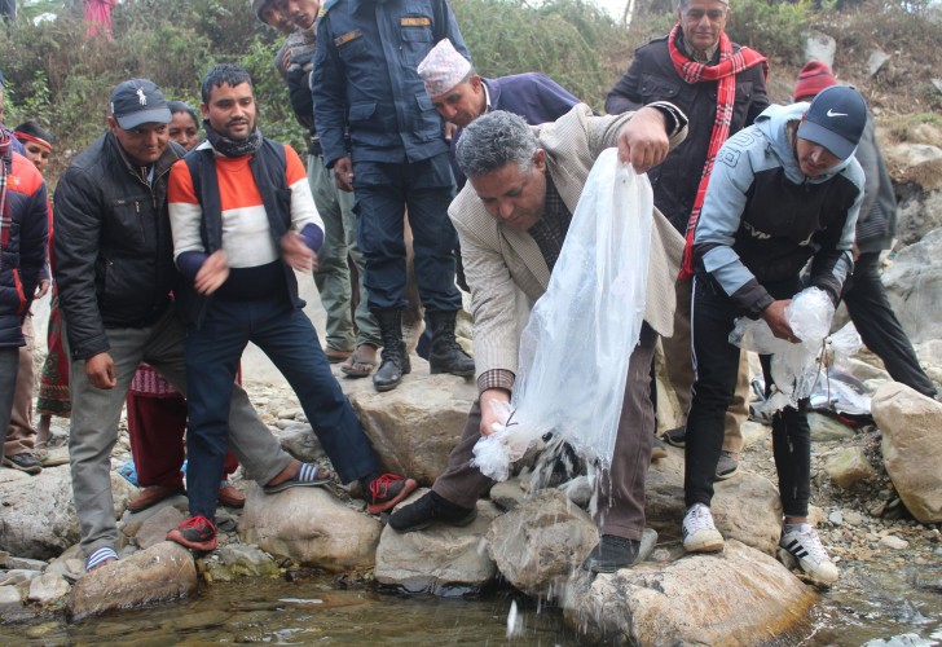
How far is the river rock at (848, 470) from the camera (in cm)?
471.1
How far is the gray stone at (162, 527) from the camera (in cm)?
440.6
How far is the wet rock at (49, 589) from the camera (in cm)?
400.8
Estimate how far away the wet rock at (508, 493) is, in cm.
435.2
